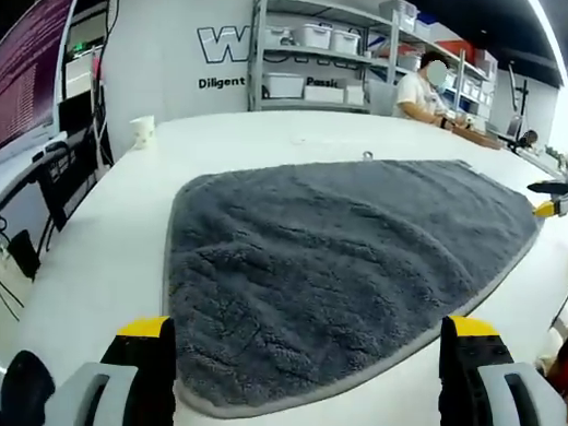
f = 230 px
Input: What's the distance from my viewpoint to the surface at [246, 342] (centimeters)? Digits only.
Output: 13.0
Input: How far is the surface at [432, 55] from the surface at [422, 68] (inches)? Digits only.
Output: 6.2
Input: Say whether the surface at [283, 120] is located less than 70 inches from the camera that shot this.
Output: yes
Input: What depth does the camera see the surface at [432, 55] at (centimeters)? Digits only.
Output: 124.0
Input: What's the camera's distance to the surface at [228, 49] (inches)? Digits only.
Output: 82.4
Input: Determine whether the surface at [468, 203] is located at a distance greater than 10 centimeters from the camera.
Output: yes
